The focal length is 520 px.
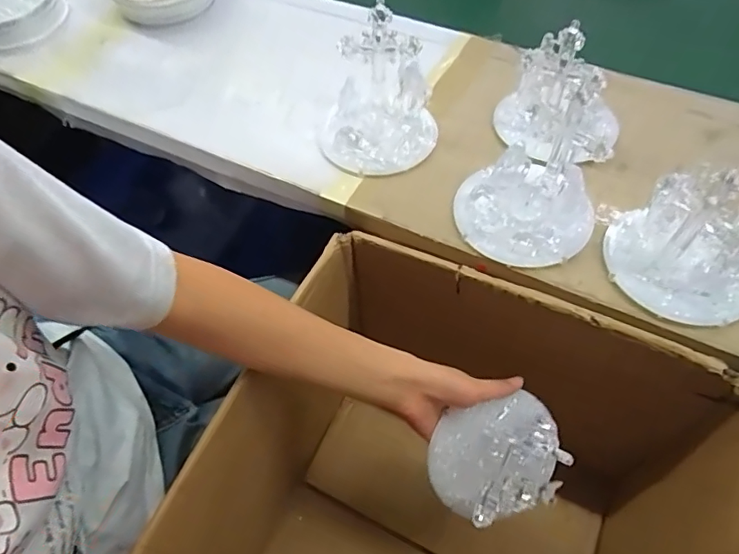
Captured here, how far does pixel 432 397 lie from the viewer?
45.6 cm

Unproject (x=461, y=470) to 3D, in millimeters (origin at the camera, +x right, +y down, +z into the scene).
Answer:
(86, 182, 480)

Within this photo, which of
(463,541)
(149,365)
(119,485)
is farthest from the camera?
(463,541)

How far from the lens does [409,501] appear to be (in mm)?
652

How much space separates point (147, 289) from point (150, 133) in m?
0.358

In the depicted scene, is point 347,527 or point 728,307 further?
point 347,527

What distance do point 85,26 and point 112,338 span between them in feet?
1.563

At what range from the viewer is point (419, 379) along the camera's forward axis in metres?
0.453

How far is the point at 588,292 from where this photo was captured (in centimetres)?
47.3

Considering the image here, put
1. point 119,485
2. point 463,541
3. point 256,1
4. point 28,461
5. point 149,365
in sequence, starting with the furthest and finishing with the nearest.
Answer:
point 256,1, point 463,541, point 149,365, point 119,485, point 28,461

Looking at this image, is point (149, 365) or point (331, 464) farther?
point (331, 464)

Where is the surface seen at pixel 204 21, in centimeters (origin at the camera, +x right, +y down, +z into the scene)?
(-24.0, -36.9, 75.2)

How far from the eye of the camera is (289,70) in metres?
0.677

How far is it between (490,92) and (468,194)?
205 mm

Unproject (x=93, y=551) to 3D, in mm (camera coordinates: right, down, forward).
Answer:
(-231, 230, 414)

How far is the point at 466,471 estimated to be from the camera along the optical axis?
1.572 feet

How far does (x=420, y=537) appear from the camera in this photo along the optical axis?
63.5cm

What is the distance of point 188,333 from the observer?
1.291 feet

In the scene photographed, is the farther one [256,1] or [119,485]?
[256,1]

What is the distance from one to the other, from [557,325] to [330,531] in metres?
0.406

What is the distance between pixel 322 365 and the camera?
41.9 centimetres

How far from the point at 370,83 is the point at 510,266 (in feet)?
0.858

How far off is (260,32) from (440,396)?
57.8cm
